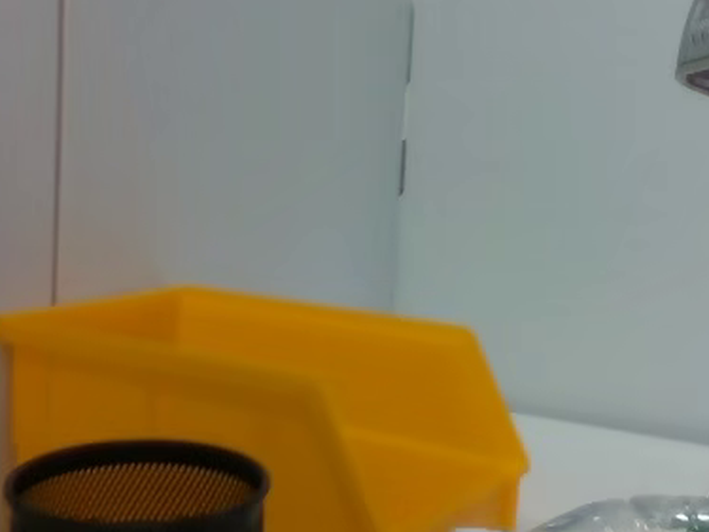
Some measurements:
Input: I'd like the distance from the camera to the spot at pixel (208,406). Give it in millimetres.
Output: 473
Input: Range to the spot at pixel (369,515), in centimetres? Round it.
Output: 44
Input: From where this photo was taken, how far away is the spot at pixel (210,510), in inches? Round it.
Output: 15
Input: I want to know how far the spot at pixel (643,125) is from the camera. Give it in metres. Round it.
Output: 0.83
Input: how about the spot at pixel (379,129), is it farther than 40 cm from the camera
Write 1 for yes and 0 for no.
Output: 1
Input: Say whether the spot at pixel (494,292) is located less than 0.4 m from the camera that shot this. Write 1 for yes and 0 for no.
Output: 0
